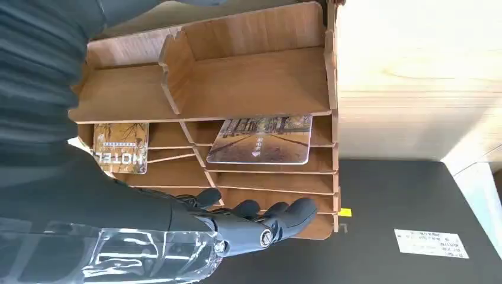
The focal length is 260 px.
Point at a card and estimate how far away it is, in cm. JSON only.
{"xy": [266, 140], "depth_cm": 13.9}
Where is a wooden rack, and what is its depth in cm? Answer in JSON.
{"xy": [243, 65], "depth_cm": 17.7}
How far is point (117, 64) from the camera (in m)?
0.21
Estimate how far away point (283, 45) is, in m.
0.17
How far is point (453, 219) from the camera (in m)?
0.30
